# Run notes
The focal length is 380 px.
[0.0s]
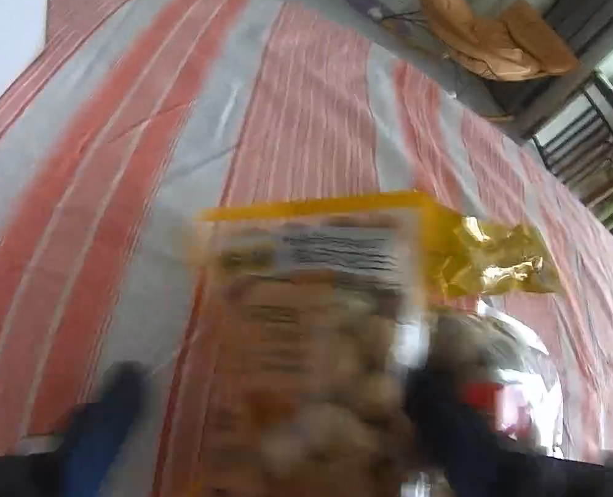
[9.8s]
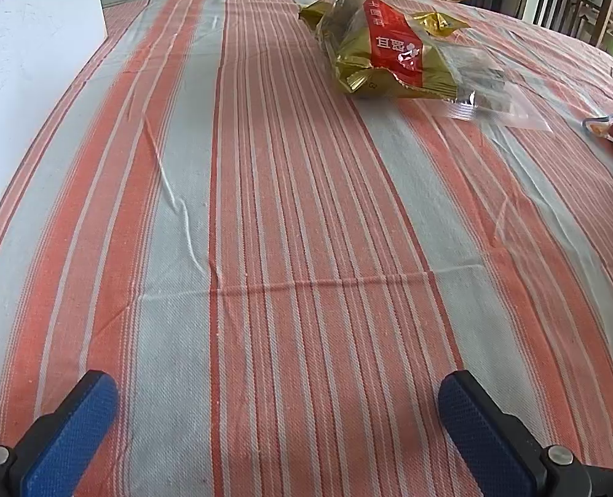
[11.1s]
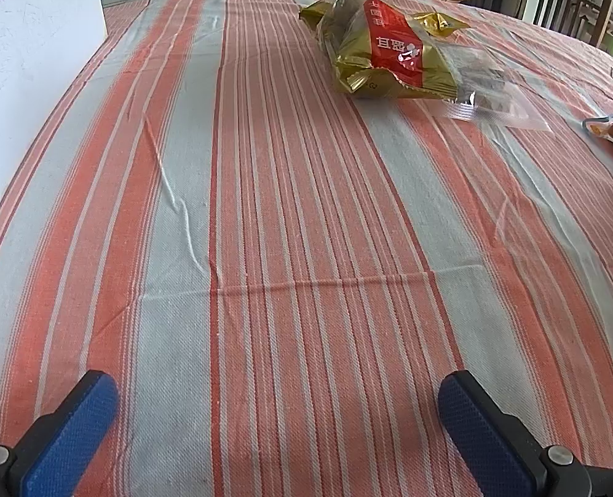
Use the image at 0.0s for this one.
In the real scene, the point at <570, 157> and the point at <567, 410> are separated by 84 in, point to point.
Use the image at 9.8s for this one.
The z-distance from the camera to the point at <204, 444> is 4 in.
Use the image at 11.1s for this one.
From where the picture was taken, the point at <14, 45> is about 6 in away.
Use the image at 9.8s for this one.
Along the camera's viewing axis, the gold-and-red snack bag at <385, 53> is 7 in out.
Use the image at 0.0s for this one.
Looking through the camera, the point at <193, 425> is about 5 in away.
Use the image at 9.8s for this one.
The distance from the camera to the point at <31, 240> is 5 in.
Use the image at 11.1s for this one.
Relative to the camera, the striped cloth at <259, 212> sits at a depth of 6 in.
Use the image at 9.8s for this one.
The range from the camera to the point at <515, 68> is 12 in.
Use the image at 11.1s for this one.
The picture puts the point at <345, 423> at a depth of 4 in.
